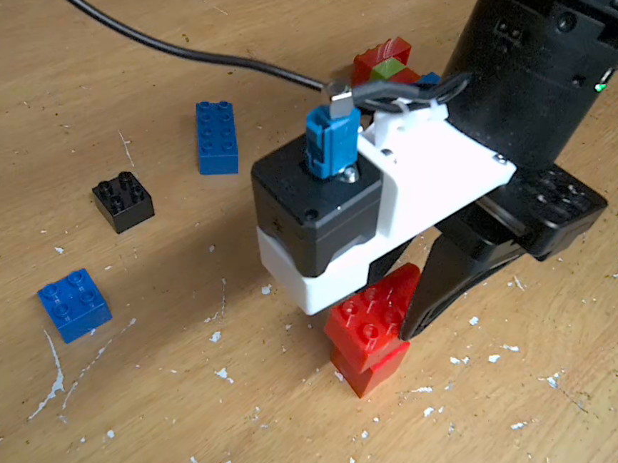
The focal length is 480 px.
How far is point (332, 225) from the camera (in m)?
0.141
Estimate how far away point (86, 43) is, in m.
0.472
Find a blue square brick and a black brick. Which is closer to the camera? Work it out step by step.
Blue square brick: pixel (74, 304), depth ≈ 30.1 cm
Black brick: pixel (124, 201), depth ≈ 35.1 cm
Depths: 30.1 < 35.1
Answer: blue square brick
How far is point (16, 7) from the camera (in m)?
0.490
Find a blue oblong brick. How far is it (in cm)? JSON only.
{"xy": [215, 137], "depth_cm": 39.7}
